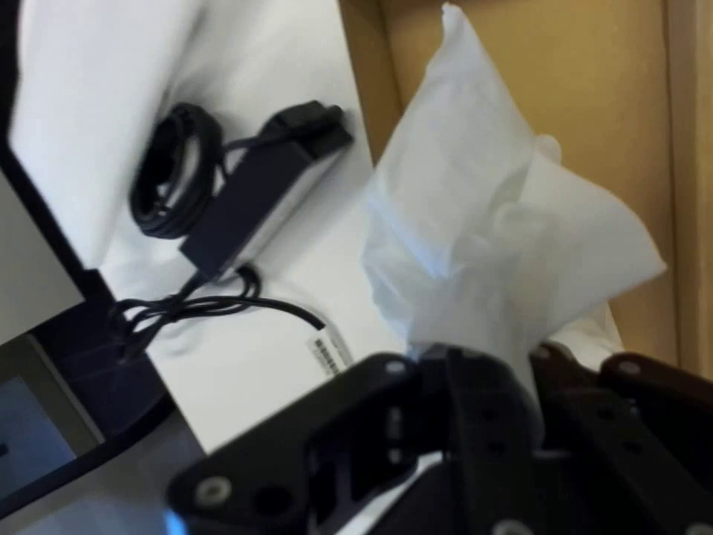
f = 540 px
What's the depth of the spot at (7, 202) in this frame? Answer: ~146.3 centimeters
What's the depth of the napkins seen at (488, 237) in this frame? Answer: ~14.1 centimeters
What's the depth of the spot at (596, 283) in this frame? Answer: ~13.6 centimeters
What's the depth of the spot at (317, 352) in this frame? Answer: ~34.0 centimeters
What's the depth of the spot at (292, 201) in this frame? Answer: ~28.0 centimeters
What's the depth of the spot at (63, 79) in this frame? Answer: ~31.4 centimeters
